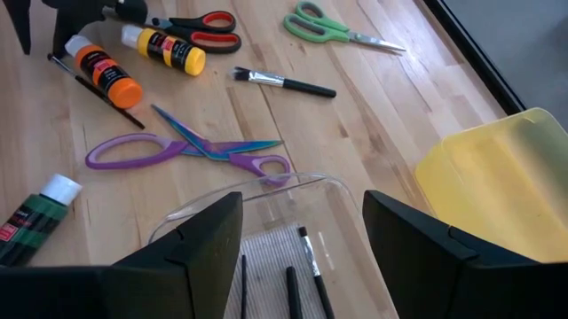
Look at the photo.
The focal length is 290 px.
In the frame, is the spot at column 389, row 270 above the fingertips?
No.
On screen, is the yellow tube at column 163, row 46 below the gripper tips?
No.
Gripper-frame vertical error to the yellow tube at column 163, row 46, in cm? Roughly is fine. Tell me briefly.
Move 6 centimetres up.
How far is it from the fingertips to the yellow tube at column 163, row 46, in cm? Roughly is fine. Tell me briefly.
The gap is 32 centimetres.
